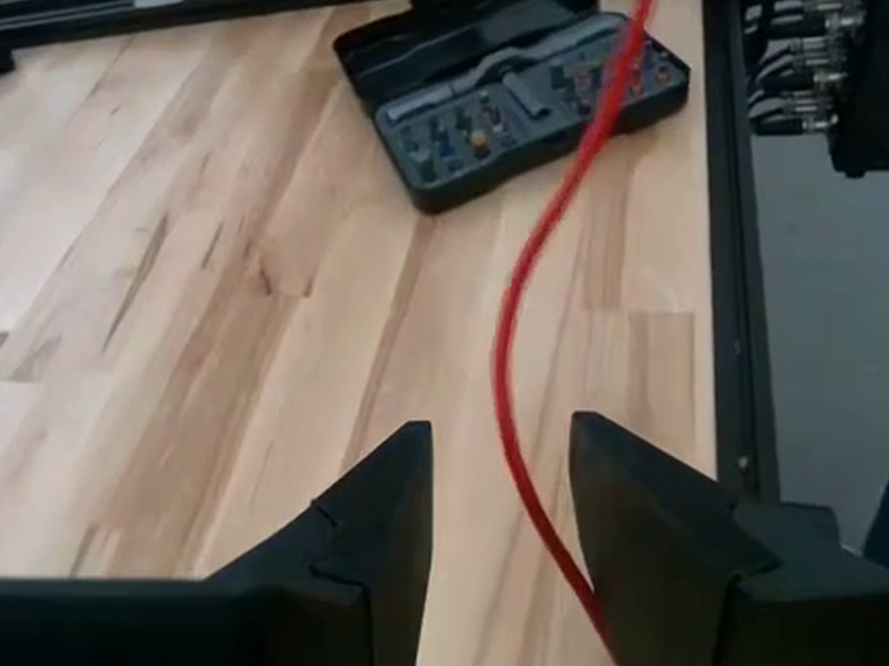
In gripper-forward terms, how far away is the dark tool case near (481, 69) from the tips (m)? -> 0.309 m
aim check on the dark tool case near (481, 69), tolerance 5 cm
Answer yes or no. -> no
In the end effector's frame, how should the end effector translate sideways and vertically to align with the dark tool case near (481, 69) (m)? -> right: 0.015 m and up: 0.068 m
